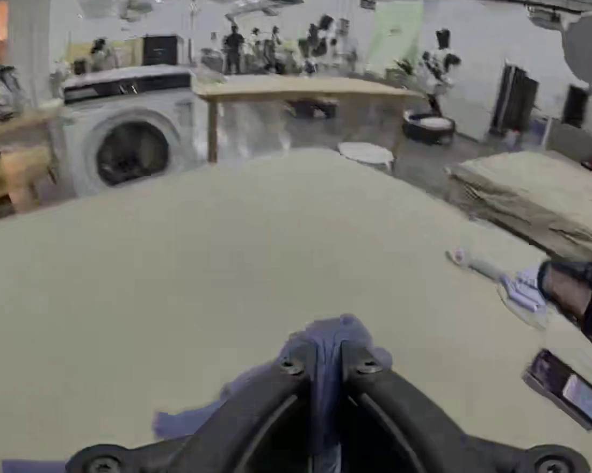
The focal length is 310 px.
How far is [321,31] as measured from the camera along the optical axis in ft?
12.018

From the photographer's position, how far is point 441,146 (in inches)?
144.78

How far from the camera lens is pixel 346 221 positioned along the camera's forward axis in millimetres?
712

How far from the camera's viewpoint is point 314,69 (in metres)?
3.953

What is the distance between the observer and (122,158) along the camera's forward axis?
48.21 inches

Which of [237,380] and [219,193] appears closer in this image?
[237,380]

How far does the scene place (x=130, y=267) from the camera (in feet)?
1.719

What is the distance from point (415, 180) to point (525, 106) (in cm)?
477.6

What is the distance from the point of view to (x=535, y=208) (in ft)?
3.886

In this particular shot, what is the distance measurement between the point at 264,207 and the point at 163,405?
51.1 cm

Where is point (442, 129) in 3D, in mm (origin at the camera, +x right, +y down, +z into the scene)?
(1877, -1367, 3454)

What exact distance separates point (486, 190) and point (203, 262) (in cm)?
148.0

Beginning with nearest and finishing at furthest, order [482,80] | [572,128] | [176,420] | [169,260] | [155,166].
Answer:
[176,420]
[169,260]
[155,166]
[572,128]
[482,80]

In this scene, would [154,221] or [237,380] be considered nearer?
[237,380]

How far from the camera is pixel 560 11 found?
405.2 centimetres

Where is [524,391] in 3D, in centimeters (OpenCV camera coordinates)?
(32.4, 23.8, 32.8)

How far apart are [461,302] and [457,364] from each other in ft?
0.466

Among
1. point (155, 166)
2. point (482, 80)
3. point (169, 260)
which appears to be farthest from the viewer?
point (482, 80)

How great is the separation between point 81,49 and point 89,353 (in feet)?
24.572

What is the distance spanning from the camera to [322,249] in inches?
24.13

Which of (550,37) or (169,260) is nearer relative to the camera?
(169,260)

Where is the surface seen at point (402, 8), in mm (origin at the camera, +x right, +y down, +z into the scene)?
(1688, -3721, 3863)

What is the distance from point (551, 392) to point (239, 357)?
0.462 meters
